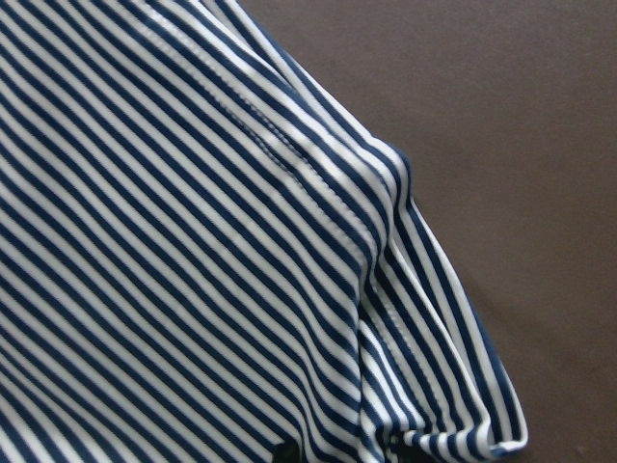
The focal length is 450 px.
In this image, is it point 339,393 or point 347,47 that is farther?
point 347,47

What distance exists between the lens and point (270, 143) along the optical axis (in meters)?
0.150

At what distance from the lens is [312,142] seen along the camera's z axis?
0.148 m

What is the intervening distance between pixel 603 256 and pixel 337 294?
9.4cm

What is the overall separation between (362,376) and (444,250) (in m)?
0.052

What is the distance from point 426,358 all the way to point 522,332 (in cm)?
3.7

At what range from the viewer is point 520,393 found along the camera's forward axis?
0.151 m

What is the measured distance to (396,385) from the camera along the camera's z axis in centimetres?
14.3

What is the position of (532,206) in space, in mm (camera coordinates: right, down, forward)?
(78, -8, 157)

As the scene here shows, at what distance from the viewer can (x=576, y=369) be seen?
0.498 ft

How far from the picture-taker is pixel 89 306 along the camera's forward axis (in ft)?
0.511

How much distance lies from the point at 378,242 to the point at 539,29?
0.100m

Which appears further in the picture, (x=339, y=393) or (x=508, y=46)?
(x=508, y=46)

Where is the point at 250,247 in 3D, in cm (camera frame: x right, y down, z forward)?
(-2.0, 0.6, 15.0)

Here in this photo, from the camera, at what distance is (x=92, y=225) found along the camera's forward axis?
0.519 feet

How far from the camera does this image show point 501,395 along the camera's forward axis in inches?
5.62

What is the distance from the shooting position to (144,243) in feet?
0.506

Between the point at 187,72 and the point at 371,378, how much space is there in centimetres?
12.0

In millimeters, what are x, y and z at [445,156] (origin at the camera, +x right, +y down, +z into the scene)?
(49, -26, 159)

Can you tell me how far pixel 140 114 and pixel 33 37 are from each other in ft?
0.168
